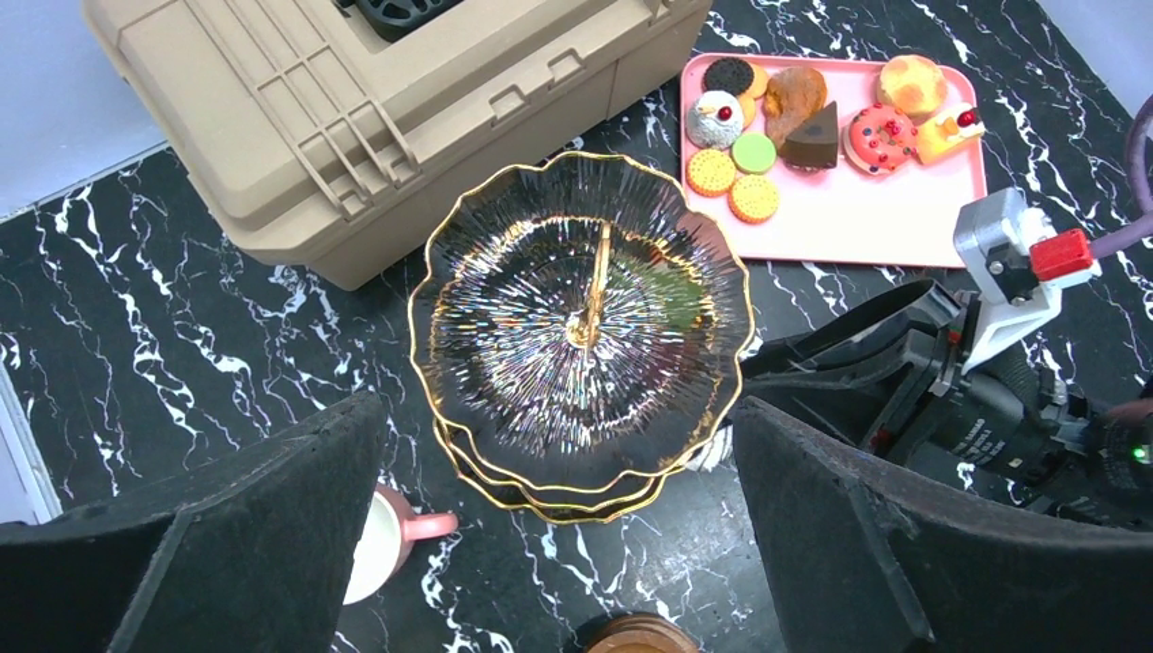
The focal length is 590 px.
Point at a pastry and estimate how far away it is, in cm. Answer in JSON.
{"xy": [910, 80], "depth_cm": 57.3}
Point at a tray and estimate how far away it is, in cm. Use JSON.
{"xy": [854, 218], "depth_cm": 57.9}
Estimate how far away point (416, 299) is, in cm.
29.0
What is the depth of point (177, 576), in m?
0.070
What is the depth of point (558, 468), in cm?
27.8
